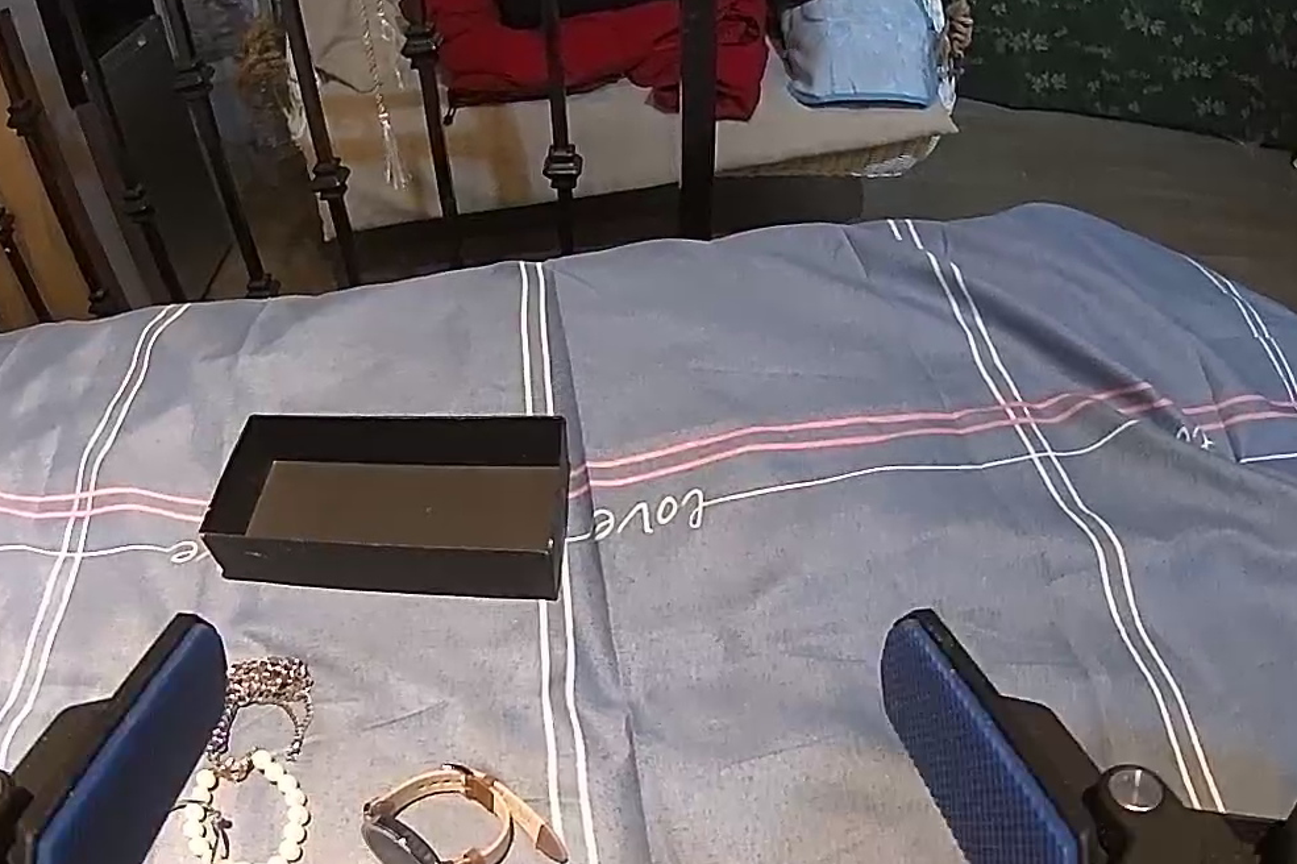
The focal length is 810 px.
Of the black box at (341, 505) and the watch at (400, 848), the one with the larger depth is the black box.
